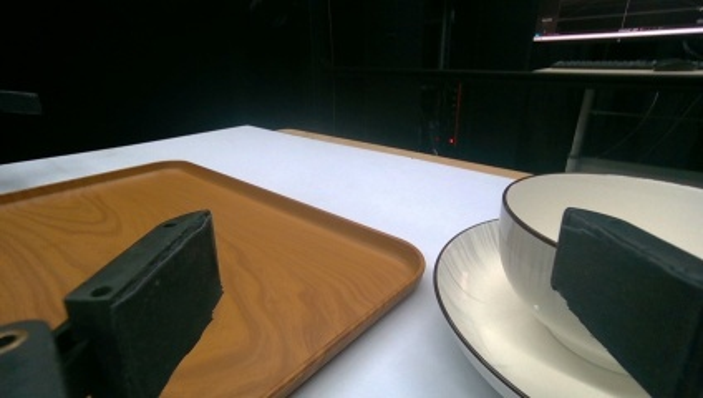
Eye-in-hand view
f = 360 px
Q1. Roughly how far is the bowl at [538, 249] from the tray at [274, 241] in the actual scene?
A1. Around 19.1 cm.

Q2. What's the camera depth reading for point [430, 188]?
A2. Its depth is about 39.1 cm.

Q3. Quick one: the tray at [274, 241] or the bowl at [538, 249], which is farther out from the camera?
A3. I think the tray.

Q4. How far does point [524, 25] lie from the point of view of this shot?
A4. 151.2 cm.

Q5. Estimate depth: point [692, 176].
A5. It's 128.7 cm away.

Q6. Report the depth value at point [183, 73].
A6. It's 115.5 cm away.

